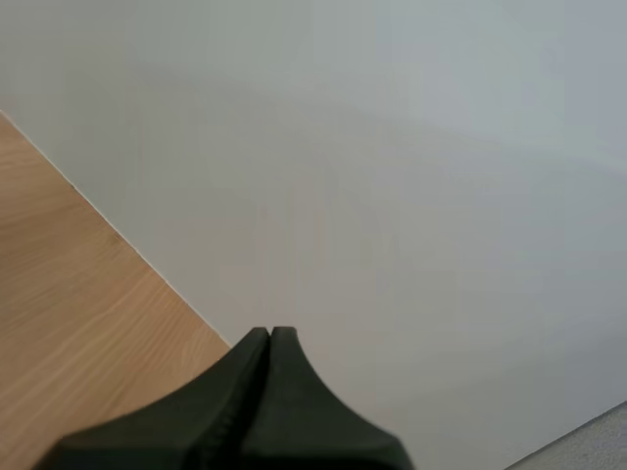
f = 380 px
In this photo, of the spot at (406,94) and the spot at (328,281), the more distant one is the spot at (328,281).
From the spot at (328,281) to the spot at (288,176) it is 5 in.
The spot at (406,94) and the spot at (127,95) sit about 11 in from each other.
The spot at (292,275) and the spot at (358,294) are 3 in apart.
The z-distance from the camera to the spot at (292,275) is 16 in.
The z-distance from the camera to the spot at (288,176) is 15 in.
